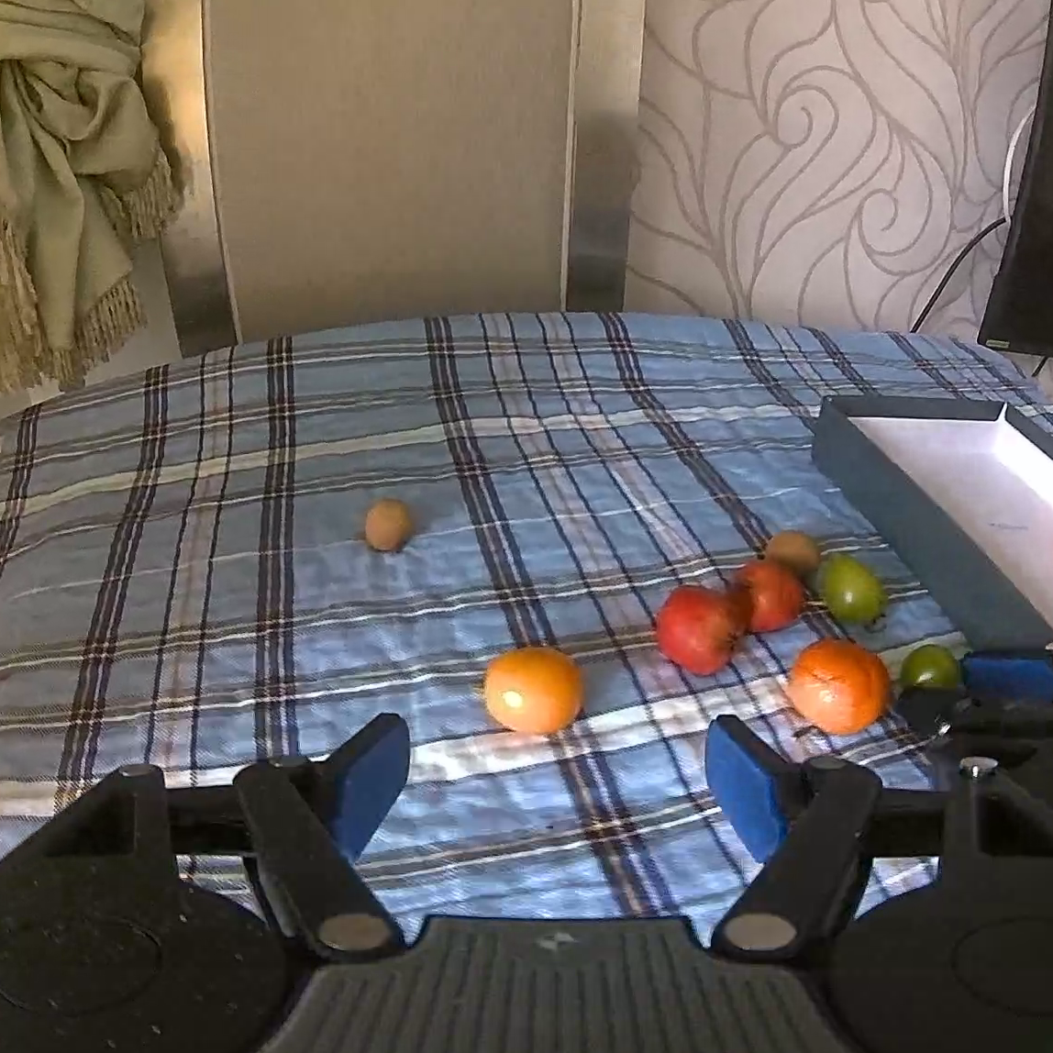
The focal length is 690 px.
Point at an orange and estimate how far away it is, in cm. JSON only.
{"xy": [532, 686], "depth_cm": 22.9}
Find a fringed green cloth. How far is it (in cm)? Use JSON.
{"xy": [53, 184], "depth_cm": 30.1}
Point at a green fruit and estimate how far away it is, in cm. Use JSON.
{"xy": [847, 586], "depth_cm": 27.9}
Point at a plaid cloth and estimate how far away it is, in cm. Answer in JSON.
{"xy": [175, 594], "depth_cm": 28.2}
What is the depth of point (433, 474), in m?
0.361
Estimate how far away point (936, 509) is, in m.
0.287
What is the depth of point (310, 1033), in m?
0.043
